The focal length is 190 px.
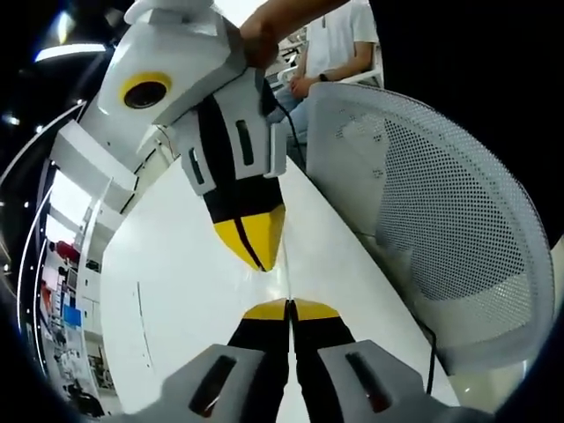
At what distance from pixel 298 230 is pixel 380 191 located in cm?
14.0

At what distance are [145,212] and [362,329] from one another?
0.778 metres

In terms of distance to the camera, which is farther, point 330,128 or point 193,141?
point 330,128

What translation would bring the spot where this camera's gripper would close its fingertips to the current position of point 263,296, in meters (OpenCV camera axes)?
(-0.032, 0.080, 0.140)

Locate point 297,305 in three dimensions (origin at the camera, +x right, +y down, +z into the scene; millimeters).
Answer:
(6, 55, 99)

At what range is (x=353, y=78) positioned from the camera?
1.897ft

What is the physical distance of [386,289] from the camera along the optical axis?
0.202 metres

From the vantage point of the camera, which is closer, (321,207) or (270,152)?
(270,152)

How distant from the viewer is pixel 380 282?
0.689ft

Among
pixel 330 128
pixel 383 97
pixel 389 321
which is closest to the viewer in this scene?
pixel 383 97

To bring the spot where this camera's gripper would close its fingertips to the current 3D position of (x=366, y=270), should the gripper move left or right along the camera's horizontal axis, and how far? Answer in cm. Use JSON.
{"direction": "right", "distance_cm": 11.0}

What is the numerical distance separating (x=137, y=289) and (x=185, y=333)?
0.957ft

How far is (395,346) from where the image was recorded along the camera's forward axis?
0.158m

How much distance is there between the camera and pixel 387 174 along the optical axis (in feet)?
0.642

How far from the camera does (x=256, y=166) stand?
0.332 feet

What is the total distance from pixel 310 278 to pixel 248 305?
11.0cm

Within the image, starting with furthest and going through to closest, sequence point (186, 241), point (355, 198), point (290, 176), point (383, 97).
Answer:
point (186, 241), point (290, 176), point (355, 198), point (383, 97)

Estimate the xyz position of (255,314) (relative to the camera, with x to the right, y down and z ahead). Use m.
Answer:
(-0.016, 0.053, 0.086)

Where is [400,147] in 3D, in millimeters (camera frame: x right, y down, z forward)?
(123, -70, 165)

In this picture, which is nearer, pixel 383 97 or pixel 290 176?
pixel 383 97

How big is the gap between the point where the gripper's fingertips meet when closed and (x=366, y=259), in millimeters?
156

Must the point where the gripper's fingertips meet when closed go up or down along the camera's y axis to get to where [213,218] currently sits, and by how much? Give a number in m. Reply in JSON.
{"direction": "up", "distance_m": 0.046}

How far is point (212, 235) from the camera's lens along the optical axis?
36.5 cm

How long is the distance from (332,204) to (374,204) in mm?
92

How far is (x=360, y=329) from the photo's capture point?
0.190 meters

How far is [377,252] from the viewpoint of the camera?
9.95 inches

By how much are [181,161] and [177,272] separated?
0.348m
